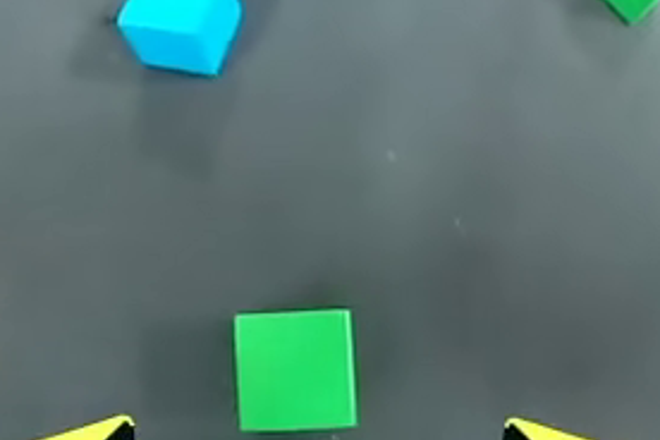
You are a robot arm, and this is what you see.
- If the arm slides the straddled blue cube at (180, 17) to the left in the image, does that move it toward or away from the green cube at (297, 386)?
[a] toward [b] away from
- b
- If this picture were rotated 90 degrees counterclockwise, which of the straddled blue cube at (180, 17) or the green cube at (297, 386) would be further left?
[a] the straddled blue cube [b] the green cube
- a
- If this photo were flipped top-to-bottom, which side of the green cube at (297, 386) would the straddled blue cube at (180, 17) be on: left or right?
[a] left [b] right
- a
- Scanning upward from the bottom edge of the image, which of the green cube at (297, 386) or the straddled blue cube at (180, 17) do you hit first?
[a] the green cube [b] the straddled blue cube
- a
